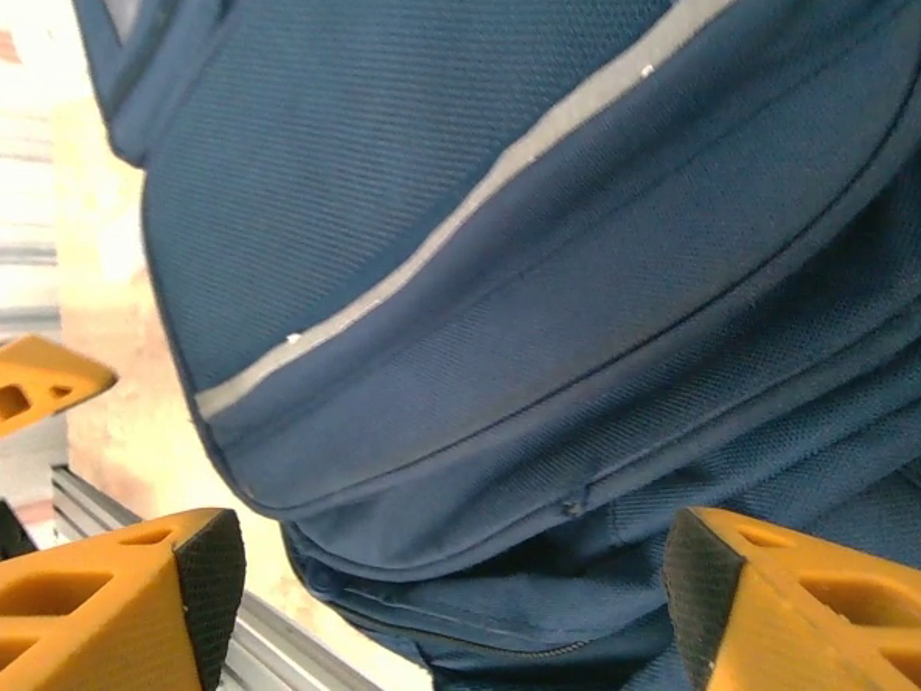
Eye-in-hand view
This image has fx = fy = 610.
Query: So is the bag @ (549, 247) left of the fingers, or right of them?
Result: right
Query: Self-check: in my camera frame, up or down to aim at the bag @ (549, 247)?
Result: up
Query: Would the bag @ (549, 247) remain out ahead of the end effector after it moves 13 cm forward?
Result: No.
